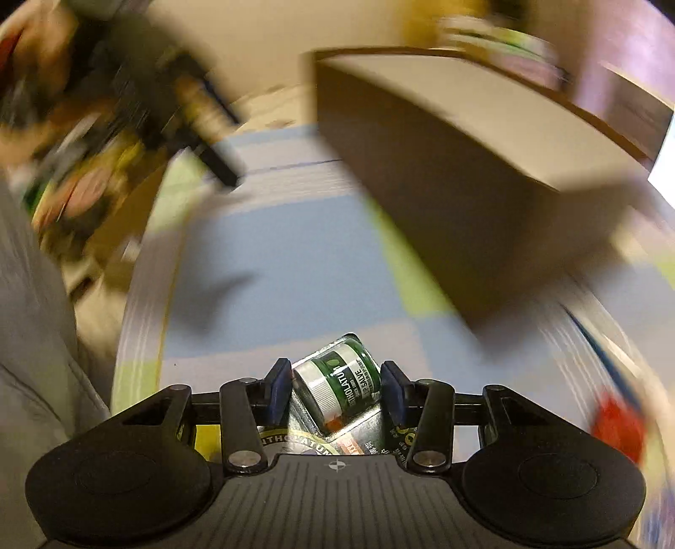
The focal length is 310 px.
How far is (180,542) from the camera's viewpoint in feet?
0.11

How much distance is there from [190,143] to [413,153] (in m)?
0.14

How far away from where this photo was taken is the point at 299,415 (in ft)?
0.40

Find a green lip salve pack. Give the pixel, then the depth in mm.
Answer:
(337,384), 126 mm

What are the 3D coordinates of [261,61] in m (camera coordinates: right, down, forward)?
(-0.379, -1.157, 1.241)

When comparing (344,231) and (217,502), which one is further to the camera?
(344,231)

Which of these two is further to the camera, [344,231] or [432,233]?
[344,231]

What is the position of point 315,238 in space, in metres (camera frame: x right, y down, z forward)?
(-0.017, -0.044, 0.254)

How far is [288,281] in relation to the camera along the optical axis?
0.738 feet

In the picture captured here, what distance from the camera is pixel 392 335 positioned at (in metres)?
0.20

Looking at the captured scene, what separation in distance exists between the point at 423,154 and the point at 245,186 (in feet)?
0.63

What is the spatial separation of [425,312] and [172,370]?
0.563 ft

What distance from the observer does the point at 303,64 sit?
4.272 ft

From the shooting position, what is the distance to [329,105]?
0.30 meters

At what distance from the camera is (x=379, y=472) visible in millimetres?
54

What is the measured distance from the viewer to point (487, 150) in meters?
0.14

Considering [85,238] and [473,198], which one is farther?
[85,238]

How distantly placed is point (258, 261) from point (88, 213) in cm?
77.9
